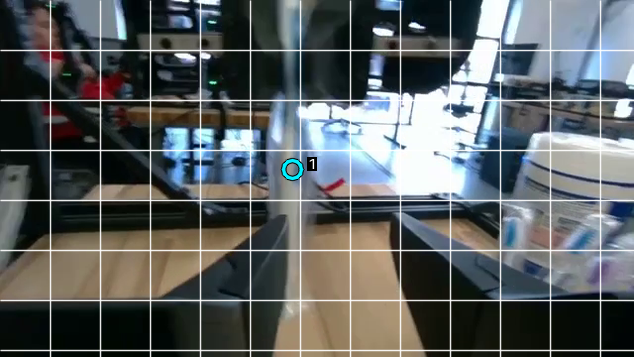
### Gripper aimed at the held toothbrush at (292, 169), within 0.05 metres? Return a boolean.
true

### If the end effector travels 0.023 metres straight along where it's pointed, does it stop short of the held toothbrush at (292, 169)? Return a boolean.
true

